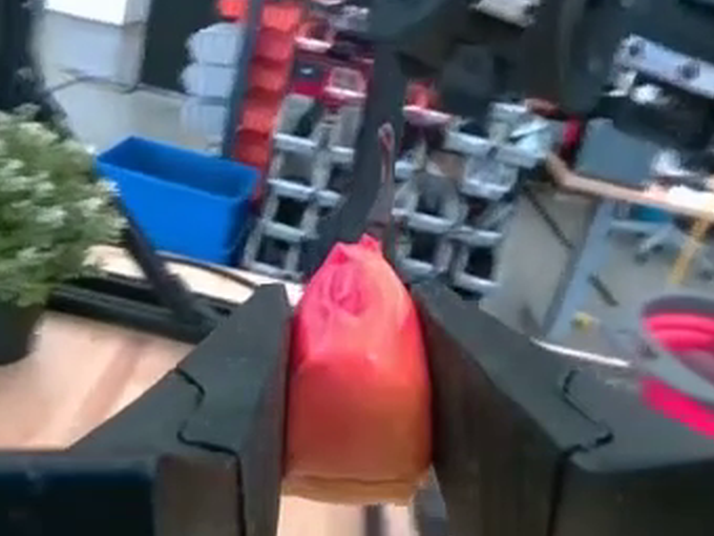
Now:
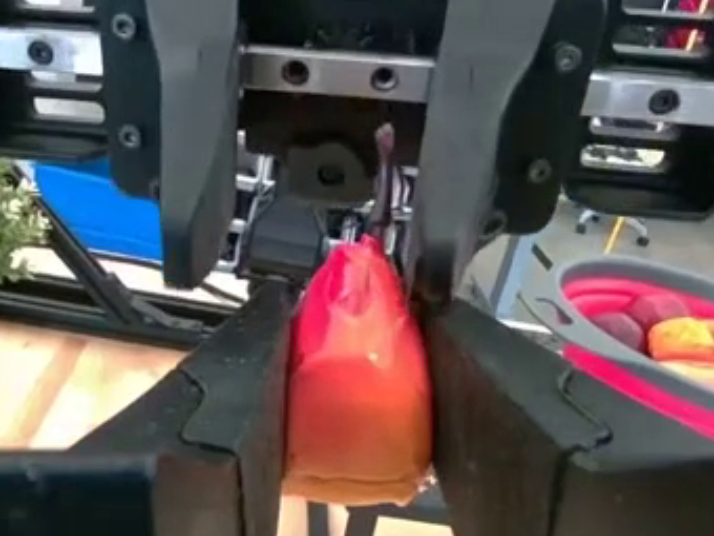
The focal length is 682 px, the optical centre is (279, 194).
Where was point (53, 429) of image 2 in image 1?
hidden
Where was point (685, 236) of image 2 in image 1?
out of view
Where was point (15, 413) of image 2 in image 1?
[79, 403]
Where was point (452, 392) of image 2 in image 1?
on the gripper
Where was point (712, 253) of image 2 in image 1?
out of view
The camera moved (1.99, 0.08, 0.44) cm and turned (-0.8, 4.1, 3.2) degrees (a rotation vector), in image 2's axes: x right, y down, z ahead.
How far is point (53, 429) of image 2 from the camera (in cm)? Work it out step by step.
Match in image 1: hidden, so can't triangulate
Depth by eye ≈ 54.5 cm
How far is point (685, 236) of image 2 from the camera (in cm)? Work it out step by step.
Match in image 1: out of view, so can't triangulate
Depth by eye ≈ 376.8 cm
